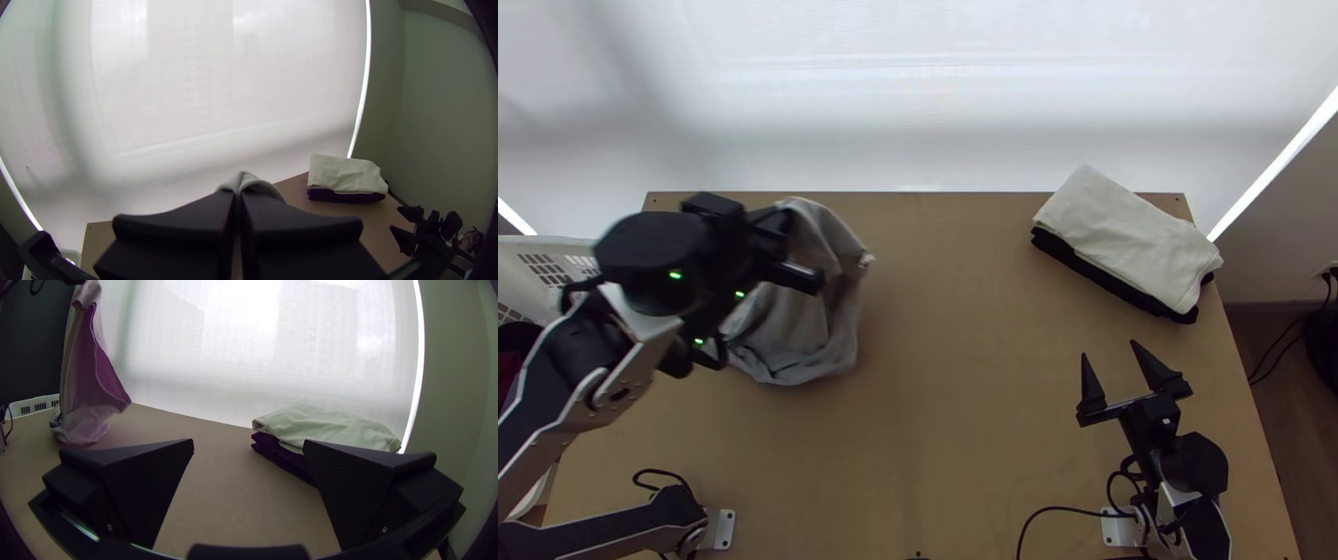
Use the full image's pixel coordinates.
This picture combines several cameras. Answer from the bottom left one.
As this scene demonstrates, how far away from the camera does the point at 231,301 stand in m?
0.587

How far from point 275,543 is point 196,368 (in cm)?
62.1

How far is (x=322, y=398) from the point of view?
23.04 inches

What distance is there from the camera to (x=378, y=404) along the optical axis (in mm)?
544

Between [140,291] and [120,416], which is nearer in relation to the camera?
[120,416]

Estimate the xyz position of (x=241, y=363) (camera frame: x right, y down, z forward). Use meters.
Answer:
(-0.028, -0.125, 0.621)

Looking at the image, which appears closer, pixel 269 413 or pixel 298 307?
pixel 269 413

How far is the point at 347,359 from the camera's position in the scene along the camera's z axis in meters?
0.544

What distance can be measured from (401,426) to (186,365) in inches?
36.28

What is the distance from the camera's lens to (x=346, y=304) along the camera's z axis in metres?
0.507

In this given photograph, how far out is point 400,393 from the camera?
0.516 m

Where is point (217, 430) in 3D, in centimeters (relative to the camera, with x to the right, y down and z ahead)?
(-9.7, 9.8, 53.4)

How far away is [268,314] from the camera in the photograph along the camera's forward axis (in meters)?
0.572

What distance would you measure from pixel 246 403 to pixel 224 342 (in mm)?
235

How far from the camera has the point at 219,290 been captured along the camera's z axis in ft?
1.921

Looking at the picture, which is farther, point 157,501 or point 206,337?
point 206,337

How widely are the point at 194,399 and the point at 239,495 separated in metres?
0.490

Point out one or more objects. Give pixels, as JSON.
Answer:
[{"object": "shirt", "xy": [85, 383]}]
